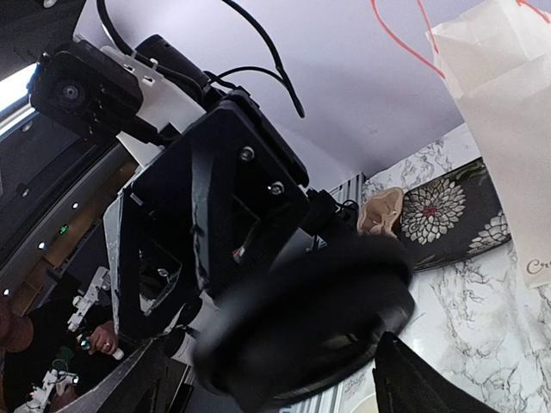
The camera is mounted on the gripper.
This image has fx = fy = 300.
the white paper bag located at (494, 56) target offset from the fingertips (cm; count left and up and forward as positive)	-27, 14, 24
